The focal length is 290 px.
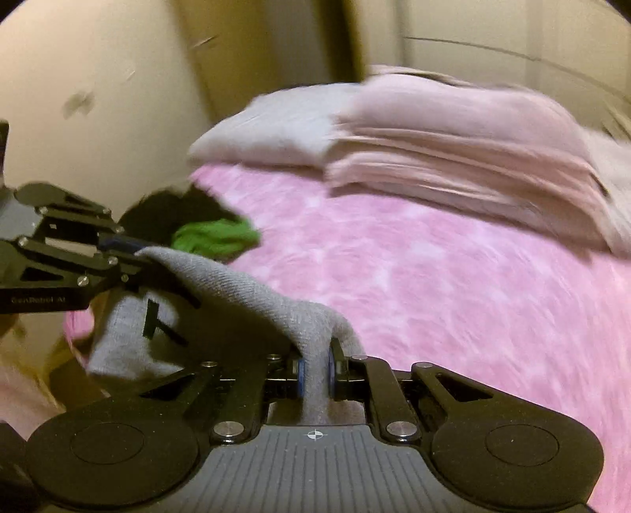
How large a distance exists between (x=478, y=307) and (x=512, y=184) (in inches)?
12.93

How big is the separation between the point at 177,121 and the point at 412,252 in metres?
1.799

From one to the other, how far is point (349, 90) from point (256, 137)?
1.281ft

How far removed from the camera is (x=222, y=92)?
1801 mm

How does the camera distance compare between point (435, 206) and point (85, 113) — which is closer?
point (435, 206)

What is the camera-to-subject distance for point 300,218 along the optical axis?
2.531 ft

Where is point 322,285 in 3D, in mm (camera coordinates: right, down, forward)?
(23, 28, 616)

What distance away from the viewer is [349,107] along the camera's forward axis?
691mm

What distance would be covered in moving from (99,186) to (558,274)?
2.044 meters

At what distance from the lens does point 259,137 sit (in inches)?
35.11

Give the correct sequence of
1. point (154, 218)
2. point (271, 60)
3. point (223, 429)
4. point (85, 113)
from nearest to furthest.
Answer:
1. point (223, 429)
2. point (154, 218)
3. point (85, 113)
4. point (271, 60)

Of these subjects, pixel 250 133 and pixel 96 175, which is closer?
pixel 250 133

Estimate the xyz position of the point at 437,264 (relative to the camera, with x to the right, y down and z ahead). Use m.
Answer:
(0.268, -0.016, 0.594)

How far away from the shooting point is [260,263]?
696 mm

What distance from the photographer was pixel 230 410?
63mm

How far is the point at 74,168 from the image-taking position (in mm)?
1146

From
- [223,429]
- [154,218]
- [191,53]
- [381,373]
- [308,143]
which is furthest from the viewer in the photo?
[191,53]

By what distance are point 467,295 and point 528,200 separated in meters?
0.317

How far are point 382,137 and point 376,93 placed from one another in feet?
0.420

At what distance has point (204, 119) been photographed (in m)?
1.837

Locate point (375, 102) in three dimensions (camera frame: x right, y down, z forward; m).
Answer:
(0.163, -0.434, 0.655)

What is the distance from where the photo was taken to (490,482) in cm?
3.7

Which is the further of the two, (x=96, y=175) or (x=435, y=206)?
(x=96, y=175)
